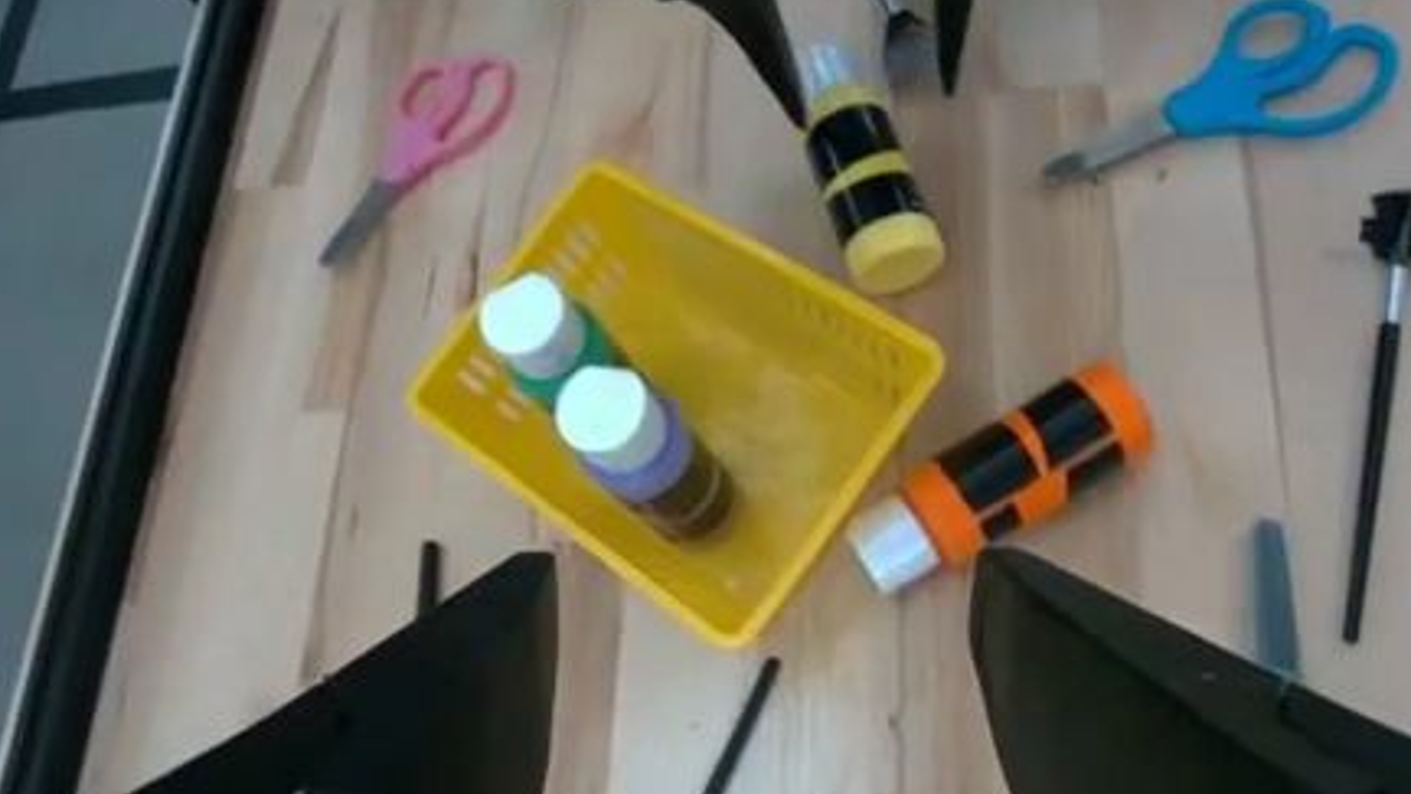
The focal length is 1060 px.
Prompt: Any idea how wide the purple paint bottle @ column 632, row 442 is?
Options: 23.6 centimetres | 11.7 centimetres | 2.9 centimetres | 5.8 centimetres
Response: 2.9 centimetres

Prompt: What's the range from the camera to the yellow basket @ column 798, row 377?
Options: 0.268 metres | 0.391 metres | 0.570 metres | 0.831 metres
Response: 0.391 metres

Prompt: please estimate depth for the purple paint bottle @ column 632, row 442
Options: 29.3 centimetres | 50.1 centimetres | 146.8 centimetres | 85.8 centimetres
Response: 29.3 centimetres

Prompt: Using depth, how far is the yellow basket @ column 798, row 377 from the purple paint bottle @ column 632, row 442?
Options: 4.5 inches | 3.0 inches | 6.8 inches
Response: 4.5 inches

